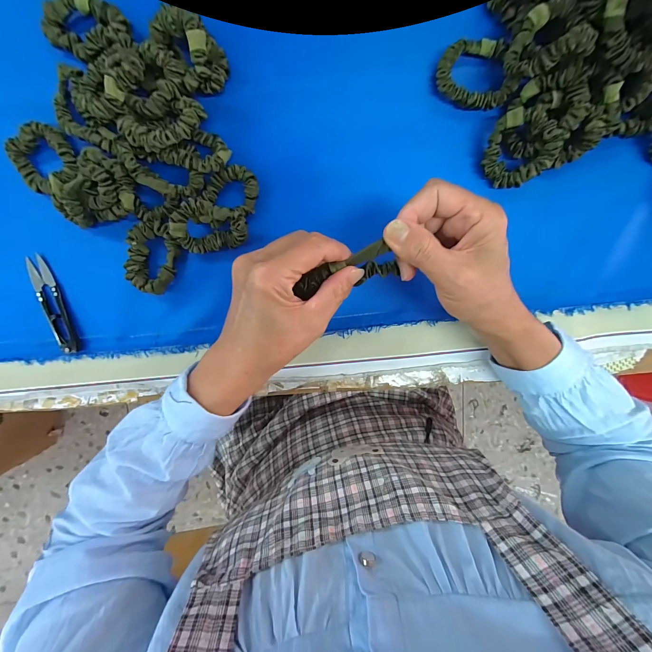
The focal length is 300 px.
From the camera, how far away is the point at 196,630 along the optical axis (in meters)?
0.175

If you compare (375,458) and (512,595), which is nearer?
(512,595)

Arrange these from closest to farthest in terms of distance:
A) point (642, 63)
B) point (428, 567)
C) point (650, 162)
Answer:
point (428, 567) < point (642, 63) < point (650, 162)

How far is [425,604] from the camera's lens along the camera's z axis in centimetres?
17.5

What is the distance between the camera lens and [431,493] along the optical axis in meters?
0.227

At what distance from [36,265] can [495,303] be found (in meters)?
0.422

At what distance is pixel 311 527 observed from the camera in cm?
22.4

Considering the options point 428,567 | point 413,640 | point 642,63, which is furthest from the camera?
point 642,63

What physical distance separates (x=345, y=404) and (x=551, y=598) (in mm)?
269

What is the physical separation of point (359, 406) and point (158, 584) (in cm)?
26.4

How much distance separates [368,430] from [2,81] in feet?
1.981

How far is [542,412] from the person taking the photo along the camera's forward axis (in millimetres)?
294

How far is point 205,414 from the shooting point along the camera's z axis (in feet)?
0.744

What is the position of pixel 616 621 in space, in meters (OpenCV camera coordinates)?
(0.141, 0.144, 0.145)

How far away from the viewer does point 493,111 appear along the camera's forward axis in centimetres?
29.5

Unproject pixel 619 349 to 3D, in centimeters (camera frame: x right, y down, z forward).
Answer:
(31.6, 2.5, 32.2)

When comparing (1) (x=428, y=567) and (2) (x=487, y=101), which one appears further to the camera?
(2) (x=487, y=101)

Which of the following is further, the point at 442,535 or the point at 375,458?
the point at 375,458

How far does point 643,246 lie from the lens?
0.997ft

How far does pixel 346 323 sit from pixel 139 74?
27.1cm

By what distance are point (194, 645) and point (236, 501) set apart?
239 millimetres

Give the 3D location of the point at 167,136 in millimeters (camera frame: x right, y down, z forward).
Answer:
(-132, -157, 248)

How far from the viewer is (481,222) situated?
20.1cm
